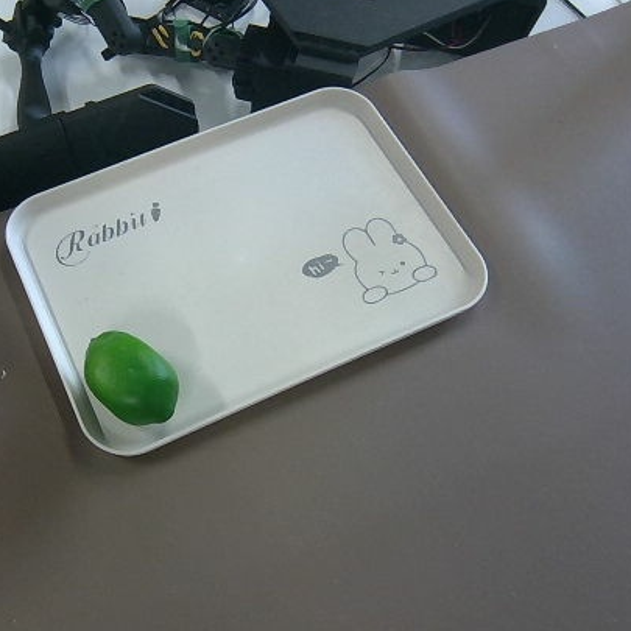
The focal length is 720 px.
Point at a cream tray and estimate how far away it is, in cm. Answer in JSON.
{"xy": [245, 251], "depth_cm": 53.9}
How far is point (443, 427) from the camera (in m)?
0.480
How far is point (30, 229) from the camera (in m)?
0.551
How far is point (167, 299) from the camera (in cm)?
52.3
